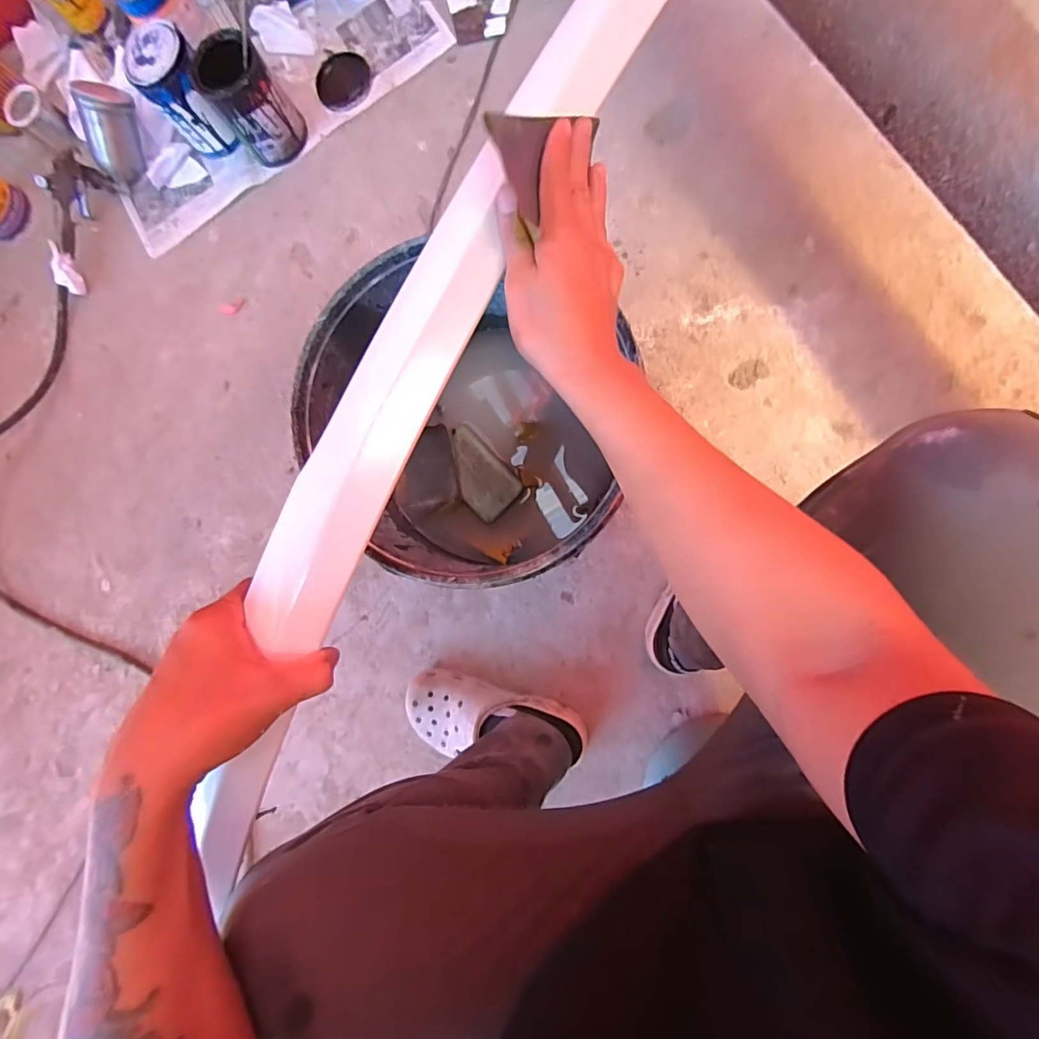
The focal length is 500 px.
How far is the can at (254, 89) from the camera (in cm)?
77.1
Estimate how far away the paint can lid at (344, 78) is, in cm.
82.6
